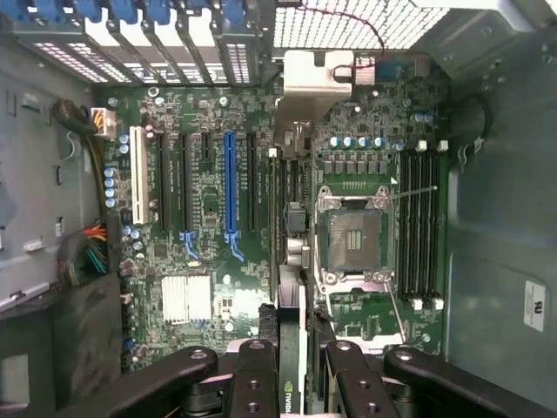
Input: I'd like to know which is nearer the camera: the spot at (420, 348) or the spot at (29, 138).
Output: The spot at (29, 138)
Input: In this picture, how far from the camera is the spot at (171, 312) (mm)? No need to be exact.
Output: Roughly 321 mm
Input: In three-dimensional space, how far apart are the spot at (29, 138) and the spot at (93, 143) (mm)? No need to be exact.
Output: Roughly 73 mm
